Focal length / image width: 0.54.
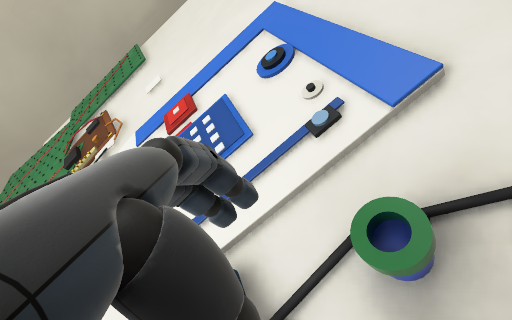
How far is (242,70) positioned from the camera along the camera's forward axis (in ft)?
1.78

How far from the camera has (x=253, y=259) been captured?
12.47 inches

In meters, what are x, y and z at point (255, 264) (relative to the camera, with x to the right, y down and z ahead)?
(-0.001, 0.116, 0.312)

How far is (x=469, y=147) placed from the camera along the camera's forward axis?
25.0 centimetres

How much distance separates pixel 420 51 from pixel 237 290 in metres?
0.37

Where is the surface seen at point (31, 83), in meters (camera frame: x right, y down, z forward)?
(-1.033, -0.352, 1.296)

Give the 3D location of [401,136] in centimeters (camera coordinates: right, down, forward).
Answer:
(15.1, -2.4, 29.3)

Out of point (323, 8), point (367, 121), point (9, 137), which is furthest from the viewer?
point (9, 137)

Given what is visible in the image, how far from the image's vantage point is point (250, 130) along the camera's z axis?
0.42 meters

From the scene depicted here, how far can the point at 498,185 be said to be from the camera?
0.22 m

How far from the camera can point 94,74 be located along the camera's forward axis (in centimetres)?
136.5

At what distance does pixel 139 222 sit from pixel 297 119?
0.33 m

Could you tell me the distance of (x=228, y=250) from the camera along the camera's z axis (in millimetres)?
344

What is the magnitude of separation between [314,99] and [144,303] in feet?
1.16

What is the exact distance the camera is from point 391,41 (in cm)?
37.4

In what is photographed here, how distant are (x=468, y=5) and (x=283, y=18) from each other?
0.31m

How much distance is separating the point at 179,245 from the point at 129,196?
0.02 meters

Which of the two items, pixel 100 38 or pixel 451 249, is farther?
pixel 100 38

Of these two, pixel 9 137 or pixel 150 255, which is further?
pixel 9 137

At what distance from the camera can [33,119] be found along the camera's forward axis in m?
1.38

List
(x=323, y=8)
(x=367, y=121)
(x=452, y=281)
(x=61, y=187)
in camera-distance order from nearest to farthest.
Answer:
(x=61, y=187), (x=452, y=281), (x=367, y=121), (x=323, y=8)

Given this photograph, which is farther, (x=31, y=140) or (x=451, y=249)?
(x=31, y=140)

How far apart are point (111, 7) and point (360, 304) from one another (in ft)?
4.82
